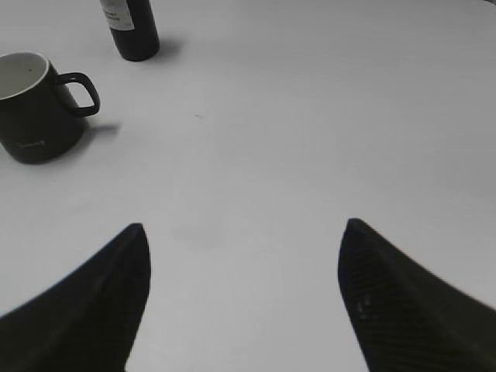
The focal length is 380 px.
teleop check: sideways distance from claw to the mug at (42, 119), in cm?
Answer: left: 20.0 centimetres
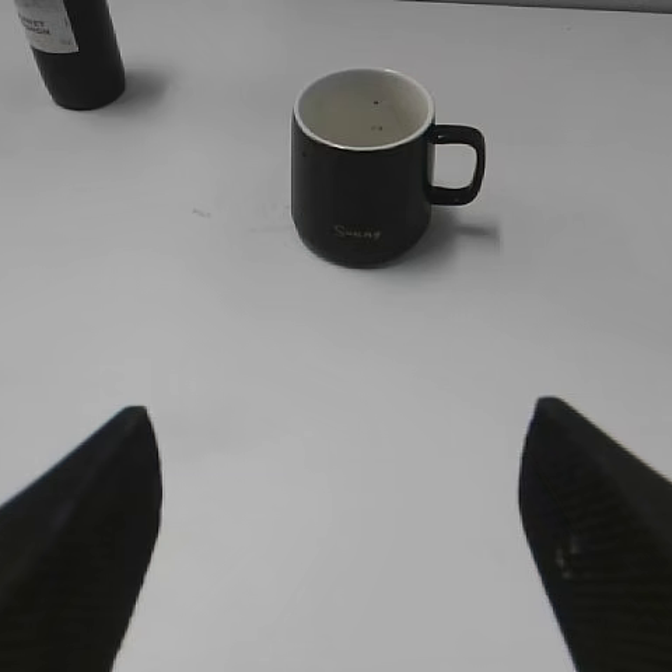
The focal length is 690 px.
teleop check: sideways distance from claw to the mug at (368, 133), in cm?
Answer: right: 2.2 centimetres
